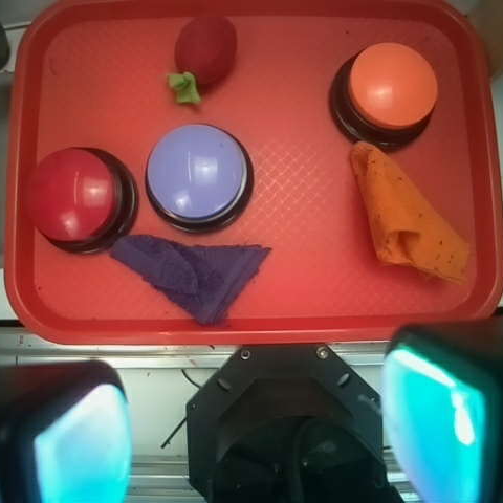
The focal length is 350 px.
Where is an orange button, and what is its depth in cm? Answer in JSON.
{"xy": [390, 89], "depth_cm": 26.3}
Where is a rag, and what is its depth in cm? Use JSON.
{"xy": [405, 222], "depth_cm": 22.7}
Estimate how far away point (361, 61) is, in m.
0.27
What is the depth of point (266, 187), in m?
0.29
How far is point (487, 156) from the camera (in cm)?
28.1
